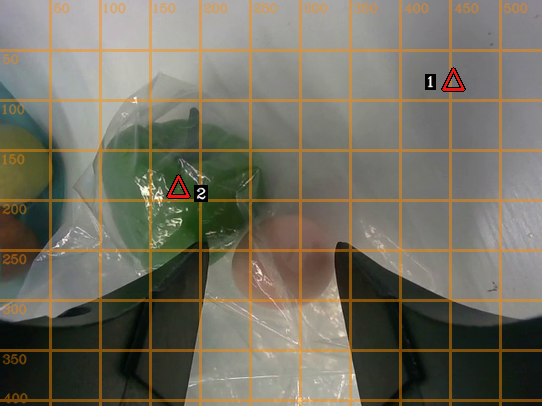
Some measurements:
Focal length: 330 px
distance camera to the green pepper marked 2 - 13.7 cm.
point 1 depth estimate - 14.3 cm.
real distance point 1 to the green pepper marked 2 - 12.7 cm.
